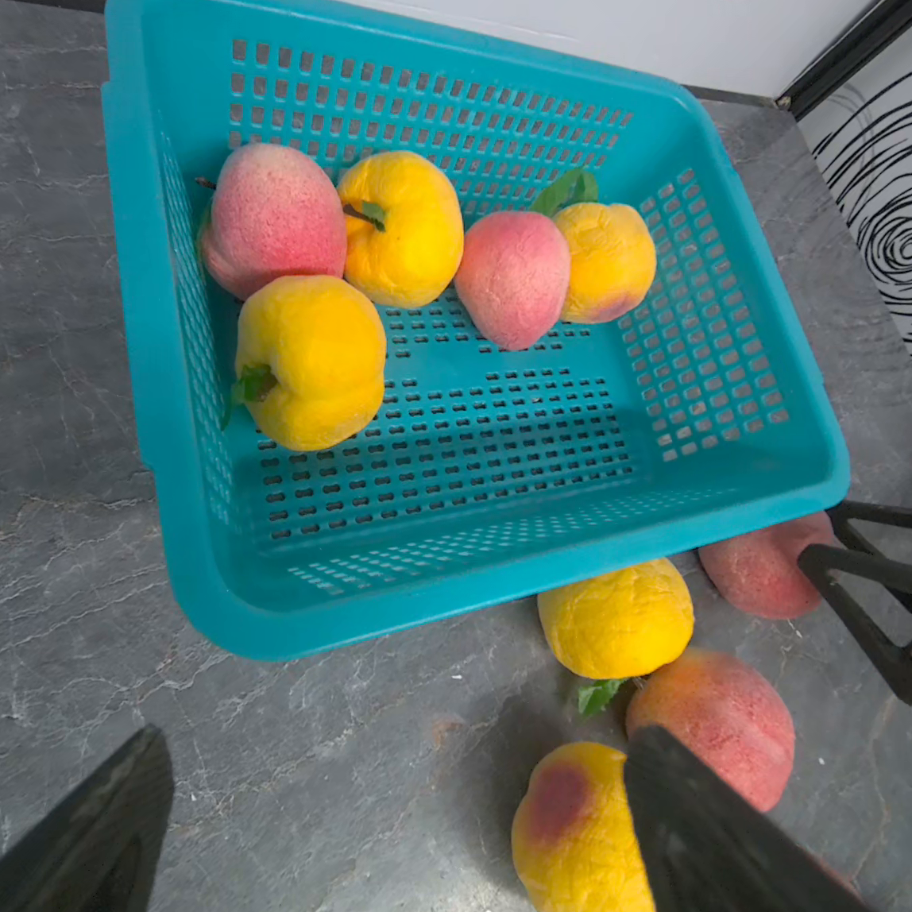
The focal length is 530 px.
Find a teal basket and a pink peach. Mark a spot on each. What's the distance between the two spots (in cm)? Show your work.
Teal basket: at (542, 467), depth ≈ 34.7 cm
Pink peach: at (515, 261), depth ≈ 29.7 cm
Difference in the image plane ≈ 11.3 cm
Depth difference = 34.7 - 29.7 = 5.0 cm
Distance = √(difference in the image plane² + depth difference²) = √(11.3² + 5.0²) = 12.4 cm
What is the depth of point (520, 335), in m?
0.318
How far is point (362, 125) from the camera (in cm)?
29.2
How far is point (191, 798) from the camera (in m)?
0.232
